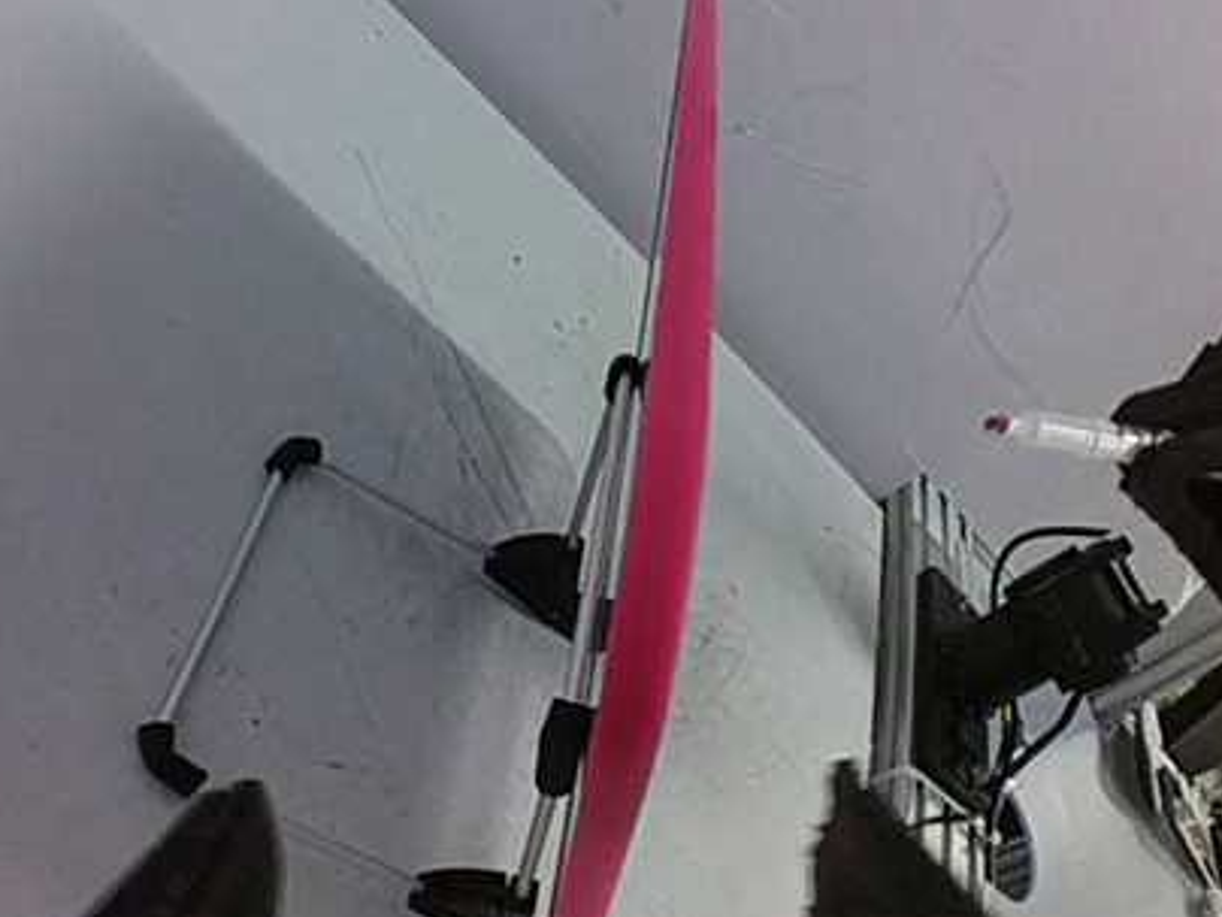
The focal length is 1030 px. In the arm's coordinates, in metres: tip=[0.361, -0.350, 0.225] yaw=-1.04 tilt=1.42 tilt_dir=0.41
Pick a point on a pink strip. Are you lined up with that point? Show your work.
Pink strip: at (669, 485)
Spot straight below the gripper: (555, 835)
Offset right in the picture ≈ -0.011 m (measured in the arm's xy plane; from this camera angle, the point appears right of the landing spot)
Offset up in the picture ≈ 0.021 m
Picture right, in the arm's axes = (cos(yaw), sin(yaw)) = (cos(-1.04), sin(-1.04)) = (0.506, -0.862)
Picture up, in the arm's axes = (-sin(yaw), cos(yaw)) = (0.862, 0.506)
Move = offset right · picture right + offset up · picture up = -0.011 · (0.506, -0.862) + 0.021 · (0.862, 0.506) = (0.013, 0.020) m
Goal = tip + move = (0.361, -0.350) + (0.013, 0.020) = (0.374, -0.330) m
Distance to move = √(0.013² + 0.020²) = 0.024 m
Lined up (within 0.02 m)? 0.024 ≥ 0.02, so no
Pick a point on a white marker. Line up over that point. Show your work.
White marker: at (1099, 440)
Spot straight below the gripper: (555, 835)
Offset right in the picture ≈ 0.136 m
Offset up in the picture ≈ 0.116 m
Picture right, in the arm's axes = (cos(yaw), sin(yaw)) = (cos(-1.04), sin(-1.04)) = (0.506, -0.862)
Picture up, in the arm's axes = (-sin(yaw), cos(yaw)) = (0.862, 0.506)
Move = offset right · picture right + offset up · picture up = 0.136 · (0.506, -0.862) + 0.116 · (0.862, 0.506) = (0.169, -0.059) m
Goal = tip + move = (0.361, -0.350) + (0.169, -0.059) = (0.530, -0.409) m
Distance to move = √(0.169² + (-0.059)²) = 0.179 m
Lined up before moving (within 0.02 m)? 0.179 ≥ 0.02, so no
